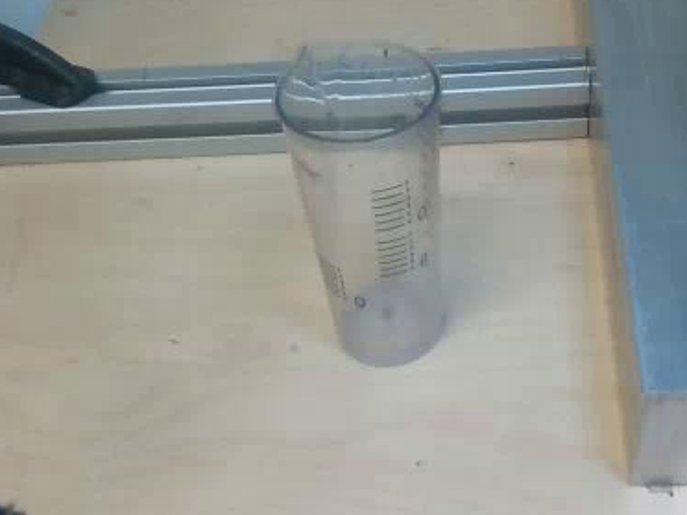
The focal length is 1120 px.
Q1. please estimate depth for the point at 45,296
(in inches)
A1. 18.2 inches

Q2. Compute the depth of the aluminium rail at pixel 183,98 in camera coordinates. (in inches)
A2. 19.6 inches

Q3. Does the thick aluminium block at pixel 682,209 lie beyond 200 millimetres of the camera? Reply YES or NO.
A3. YES

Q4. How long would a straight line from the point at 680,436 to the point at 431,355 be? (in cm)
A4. 10.4 centimetres

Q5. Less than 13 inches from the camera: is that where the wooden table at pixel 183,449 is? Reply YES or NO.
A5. NO

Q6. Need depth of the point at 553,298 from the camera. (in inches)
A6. 16.9 inches

